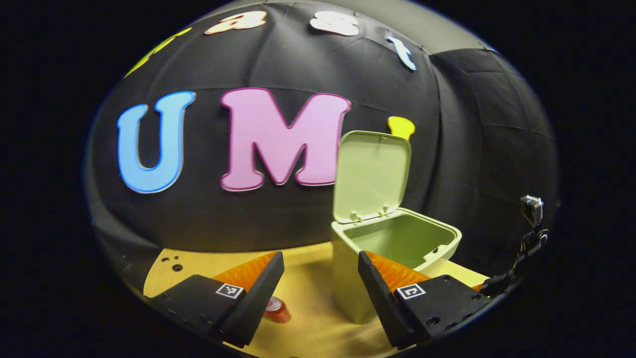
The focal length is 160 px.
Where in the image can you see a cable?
(531, 214)

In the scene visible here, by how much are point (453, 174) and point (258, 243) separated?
0.886 metres

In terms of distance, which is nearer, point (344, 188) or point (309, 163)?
point (344, 188)

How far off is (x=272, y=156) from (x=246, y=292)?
0.382 metres

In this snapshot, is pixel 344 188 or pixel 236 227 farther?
pixel 236 227

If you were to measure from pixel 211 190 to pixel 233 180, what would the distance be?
8.0cm

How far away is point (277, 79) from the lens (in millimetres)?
340

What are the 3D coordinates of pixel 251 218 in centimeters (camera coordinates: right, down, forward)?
(-21.5, 12.4, 46.0)

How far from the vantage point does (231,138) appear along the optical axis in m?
0.353

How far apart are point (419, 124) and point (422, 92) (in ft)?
0.591

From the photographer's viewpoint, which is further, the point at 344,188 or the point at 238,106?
the point at 238,106

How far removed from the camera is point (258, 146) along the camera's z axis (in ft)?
1.265

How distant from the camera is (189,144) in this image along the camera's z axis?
31.0 cm

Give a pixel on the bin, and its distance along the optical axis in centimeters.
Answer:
(348, 278), 23.7 centimeters

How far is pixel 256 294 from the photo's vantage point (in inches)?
2.82

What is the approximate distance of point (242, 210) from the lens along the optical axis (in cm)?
43.9

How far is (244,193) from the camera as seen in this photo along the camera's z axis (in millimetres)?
420

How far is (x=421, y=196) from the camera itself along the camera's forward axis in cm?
66.3

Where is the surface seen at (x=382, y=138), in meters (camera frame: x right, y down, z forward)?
(0.118, -0.095, 0.268)
